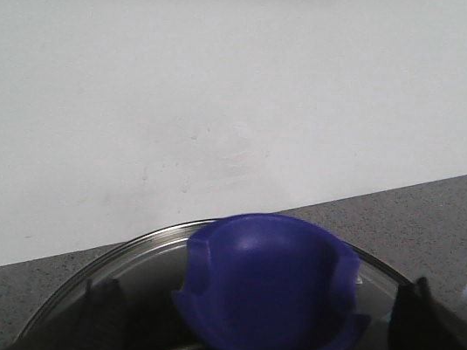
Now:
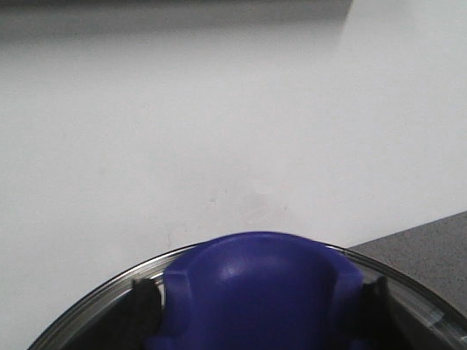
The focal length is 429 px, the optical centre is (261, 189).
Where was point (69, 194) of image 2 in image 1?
[42, 111]
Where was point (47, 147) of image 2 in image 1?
[21, 56]
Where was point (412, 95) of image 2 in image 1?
[408, 53]
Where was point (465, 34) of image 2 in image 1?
out of view
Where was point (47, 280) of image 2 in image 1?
[13, 200]
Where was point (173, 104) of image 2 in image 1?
[162, 27]
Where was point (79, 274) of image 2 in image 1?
[48, 198]
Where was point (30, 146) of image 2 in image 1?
[3, 52]
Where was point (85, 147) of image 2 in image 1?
[63, 62]
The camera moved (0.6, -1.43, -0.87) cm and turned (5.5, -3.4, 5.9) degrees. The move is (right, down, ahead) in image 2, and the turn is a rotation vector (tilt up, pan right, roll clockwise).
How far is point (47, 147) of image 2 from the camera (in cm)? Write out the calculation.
Same point in image 1: (21, 56)
Lens distortion: small
With the camera's turn undone = (21, 56) rotated by (-5.5, 3.4, -5.9) degrees = (48, 126)
Shift in y = 126 - 147 = -21 px
Pixels from centre = 126 - 189 = -63 px
Depth = (focal length * move down - pixels from centre * move ahead) / shift = (429 * (-1.43) - (-63) * (-0.87)) / (-21) = (-613.47 - 54.81) / (-21) = -668.28 / (-21) = 31.8 cm
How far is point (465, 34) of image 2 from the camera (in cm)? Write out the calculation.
Same point in image 1: out of view, so can't triangulate
Depth by eye: about 46.5 cm
